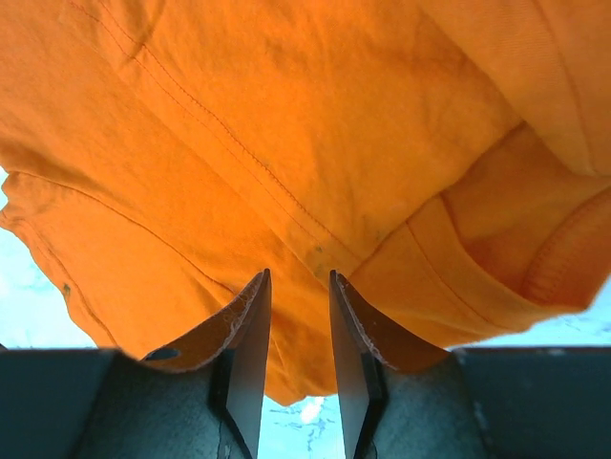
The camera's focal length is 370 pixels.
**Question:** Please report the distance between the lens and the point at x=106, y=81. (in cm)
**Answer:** Roughly 17.1 cm.

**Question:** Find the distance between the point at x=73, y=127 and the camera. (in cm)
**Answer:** 18.9 cm.

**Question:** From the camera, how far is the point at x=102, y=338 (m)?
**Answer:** I'd say 0.265 m.

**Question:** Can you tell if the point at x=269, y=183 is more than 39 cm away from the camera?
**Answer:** no

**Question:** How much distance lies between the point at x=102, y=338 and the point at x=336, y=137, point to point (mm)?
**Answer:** Estimated: 227 mm.

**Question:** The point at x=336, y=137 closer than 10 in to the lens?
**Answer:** yes

